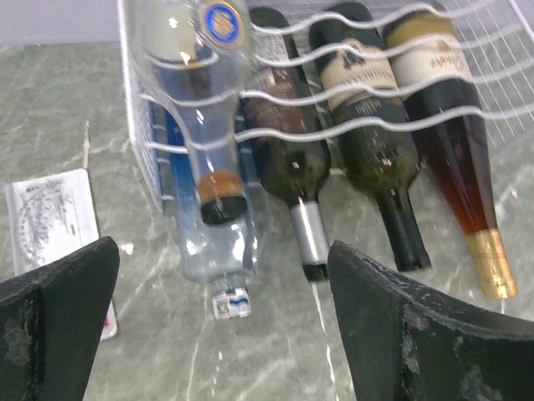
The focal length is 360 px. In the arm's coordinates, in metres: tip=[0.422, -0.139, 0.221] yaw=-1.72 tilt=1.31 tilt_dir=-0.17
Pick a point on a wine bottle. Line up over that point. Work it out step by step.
Wine bottle: pixel (379, 150)
Spot straight below the gripper: (211, 302)
Gap right in the image ~ 0.152 m
Gap up in the image ~ 0.141 m
Image right, in the arm's axes = (cos(yaw), sin(yaw)) = (cos(-1.72), sin(-1.72)) = (-0.149, -0.989)
Image up, in the arm's axes = (-sin(yaw), cos(yaw)) = (0.989, -0.149)
Move = gap right * image right + gap up * image up = 0.152 * (-0.149, -0.989) + 0.141 * (0.989, -0.149) = (0.117, -0.171) m
New position = tip + move = (0.422, -0.139) + (0.117, -0.171) = (0.539, -0.310) m
Length of the move = sqrt(0.117**2 + (-0.171)**2) = 0.207 m
Lined up before the move (within 0.02 m)? 0.207 >= 0.02, so no
